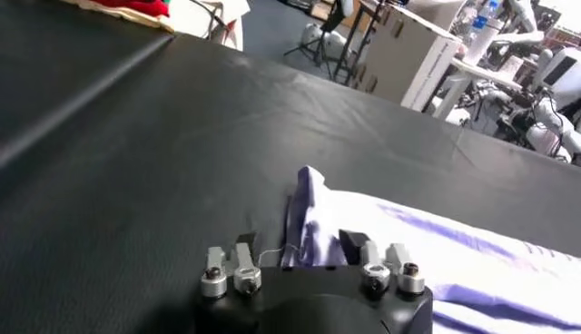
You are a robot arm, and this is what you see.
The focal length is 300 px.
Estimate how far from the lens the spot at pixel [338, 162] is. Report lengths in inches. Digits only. 13.9
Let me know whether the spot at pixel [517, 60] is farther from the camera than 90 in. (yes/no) No
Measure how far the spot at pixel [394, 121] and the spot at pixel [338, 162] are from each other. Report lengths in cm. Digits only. 20.8
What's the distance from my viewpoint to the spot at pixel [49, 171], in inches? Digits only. 8.5
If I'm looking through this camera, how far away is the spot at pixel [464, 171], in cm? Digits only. 44.9
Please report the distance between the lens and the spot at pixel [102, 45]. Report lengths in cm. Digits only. 39.0
